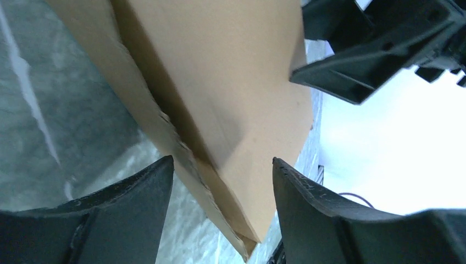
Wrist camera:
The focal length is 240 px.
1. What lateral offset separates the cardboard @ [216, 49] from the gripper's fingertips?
Left by 0.003 m
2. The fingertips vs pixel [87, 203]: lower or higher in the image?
Higher
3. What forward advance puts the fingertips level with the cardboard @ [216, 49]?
0.039 m
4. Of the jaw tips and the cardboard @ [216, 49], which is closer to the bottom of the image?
The jaw tips
